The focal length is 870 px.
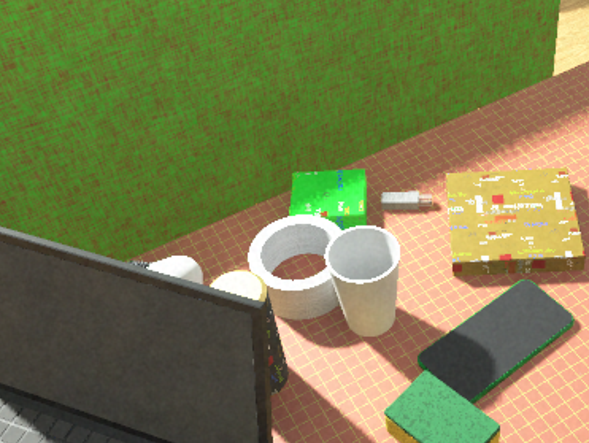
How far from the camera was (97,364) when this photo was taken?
780 millimetres

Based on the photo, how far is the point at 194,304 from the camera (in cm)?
68.4

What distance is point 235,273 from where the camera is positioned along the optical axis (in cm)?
76.1

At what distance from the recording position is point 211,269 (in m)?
0.95

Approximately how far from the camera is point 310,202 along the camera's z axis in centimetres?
96.0

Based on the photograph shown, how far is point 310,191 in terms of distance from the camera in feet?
3.19

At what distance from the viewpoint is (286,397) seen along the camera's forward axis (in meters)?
0.83

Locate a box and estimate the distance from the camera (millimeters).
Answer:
(331, 196), 963 millimeters
